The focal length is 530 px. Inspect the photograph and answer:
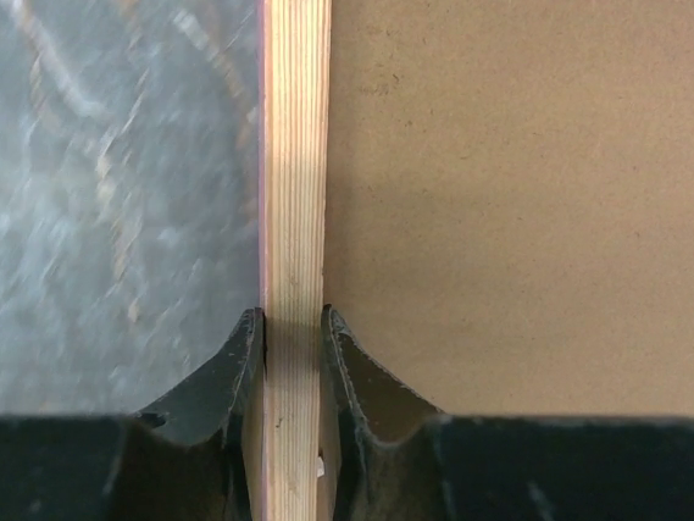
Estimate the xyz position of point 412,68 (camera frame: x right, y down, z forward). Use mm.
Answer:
(17, -50, 139)

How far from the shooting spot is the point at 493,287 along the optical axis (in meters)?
0.17

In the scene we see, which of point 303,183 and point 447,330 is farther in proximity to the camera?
point 447,330

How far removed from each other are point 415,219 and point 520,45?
53 millimetres

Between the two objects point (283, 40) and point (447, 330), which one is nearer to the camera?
point (283, 40)

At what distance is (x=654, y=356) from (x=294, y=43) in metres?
0.16

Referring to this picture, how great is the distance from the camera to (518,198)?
15.8 centimetres

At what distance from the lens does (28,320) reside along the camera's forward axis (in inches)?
5.59

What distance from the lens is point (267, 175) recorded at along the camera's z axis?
131 millimetres

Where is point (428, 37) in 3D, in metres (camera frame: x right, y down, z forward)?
(0.021, -0.058, 0.138)

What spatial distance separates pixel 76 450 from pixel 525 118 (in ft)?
0.48

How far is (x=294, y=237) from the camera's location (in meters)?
0.14

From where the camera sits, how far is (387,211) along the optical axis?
0.15 meters

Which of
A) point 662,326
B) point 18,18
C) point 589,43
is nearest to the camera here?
point 18,18

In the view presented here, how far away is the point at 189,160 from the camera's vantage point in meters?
0.14

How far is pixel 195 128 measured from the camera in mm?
138

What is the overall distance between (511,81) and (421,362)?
0.09 meters

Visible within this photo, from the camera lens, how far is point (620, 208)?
16.6cm

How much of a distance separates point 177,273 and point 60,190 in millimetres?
38

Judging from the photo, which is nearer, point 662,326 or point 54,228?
point 54,228

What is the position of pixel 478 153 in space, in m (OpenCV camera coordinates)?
(0.036, -0.030, 0.151)

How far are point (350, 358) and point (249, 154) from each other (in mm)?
68

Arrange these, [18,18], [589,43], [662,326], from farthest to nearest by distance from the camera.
[662,326]
[589,43]
[18,18]
